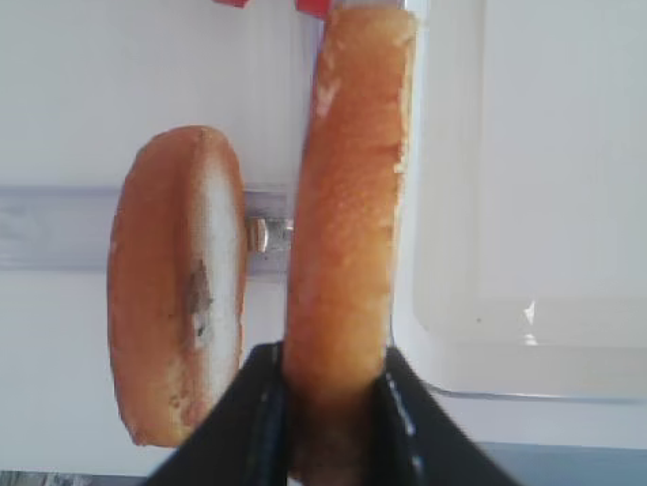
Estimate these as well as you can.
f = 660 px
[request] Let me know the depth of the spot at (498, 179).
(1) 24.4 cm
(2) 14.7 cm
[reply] (1) 24.4 cm
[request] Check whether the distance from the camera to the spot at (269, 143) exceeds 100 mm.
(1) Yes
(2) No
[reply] (1) Yes
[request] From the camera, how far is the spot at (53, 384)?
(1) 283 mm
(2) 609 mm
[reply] (1) 283 mm
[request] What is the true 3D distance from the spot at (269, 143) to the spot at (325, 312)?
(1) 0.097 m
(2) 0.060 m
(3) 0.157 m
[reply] (3) 0.157 m
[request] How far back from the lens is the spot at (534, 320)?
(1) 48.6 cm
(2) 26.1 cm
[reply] (2) 26.1 cm
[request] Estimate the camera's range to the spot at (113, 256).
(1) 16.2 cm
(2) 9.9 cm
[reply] (1) 16.2 cm
